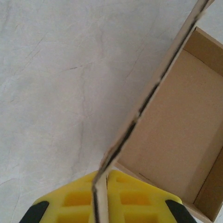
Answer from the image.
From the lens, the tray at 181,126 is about two hundred sixty-three millimetres away.
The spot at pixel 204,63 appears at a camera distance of two hundred seventy-six millimetres.
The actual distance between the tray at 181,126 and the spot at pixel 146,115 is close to fifty-four millimetres.
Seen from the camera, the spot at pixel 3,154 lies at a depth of two hundred twenty-three millimetres.
